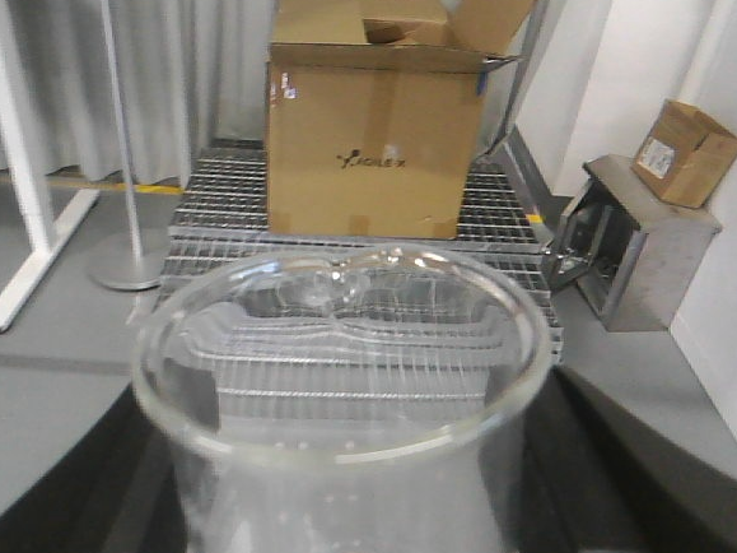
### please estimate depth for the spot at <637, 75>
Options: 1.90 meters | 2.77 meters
1.90 meters

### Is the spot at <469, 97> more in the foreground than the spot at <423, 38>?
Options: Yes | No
Yes

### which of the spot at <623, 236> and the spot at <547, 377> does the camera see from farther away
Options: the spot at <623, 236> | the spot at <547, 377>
the spot at <623, 236>

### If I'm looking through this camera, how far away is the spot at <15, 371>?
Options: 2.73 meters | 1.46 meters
1.46 meters

